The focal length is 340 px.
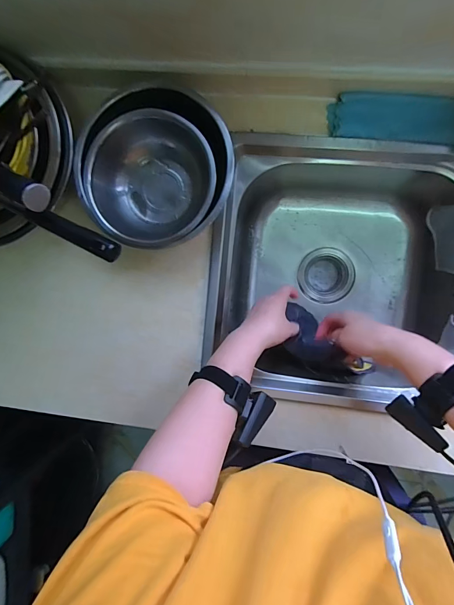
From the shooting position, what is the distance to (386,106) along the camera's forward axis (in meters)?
0.475

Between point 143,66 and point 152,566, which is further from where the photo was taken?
point 143,66

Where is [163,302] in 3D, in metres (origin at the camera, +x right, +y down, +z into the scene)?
(-0.103, 0.000, 0.555)

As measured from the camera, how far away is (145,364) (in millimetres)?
560

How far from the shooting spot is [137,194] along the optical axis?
0.538m

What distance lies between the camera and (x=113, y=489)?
32.3 cm

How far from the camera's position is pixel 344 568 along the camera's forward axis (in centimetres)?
28.1

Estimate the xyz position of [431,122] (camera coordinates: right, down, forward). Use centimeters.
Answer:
(27.8, -24.5, 46.5)

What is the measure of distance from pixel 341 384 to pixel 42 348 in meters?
0.567

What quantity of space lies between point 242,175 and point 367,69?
0.248 meters

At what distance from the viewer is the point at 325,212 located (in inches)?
26.57

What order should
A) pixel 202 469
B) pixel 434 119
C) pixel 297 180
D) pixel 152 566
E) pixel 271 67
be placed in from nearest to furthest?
pixel 152 566 → pixel 202 469 → pixel 434 119 → pixel 271 67 → pixel 297 180

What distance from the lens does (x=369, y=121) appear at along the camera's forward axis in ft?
1.575

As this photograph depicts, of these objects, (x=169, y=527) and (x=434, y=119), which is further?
(x=434, y=119)

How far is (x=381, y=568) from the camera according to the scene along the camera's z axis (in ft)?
0.927

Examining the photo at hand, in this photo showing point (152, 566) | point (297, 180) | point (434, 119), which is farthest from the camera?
point (297, 180)

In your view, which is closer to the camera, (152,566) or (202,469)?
(152,566)

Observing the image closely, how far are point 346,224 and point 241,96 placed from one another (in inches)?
12.20

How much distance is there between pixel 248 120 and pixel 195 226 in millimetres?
189

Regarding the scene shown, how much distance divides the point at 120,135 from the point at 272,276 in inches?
14.62

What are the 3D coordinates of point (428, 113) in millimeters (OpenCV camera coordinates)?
(272, -255, 462)

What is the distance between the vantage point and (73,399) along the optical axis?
62.1 centimetres

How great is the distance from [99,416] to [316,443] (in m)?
0.368
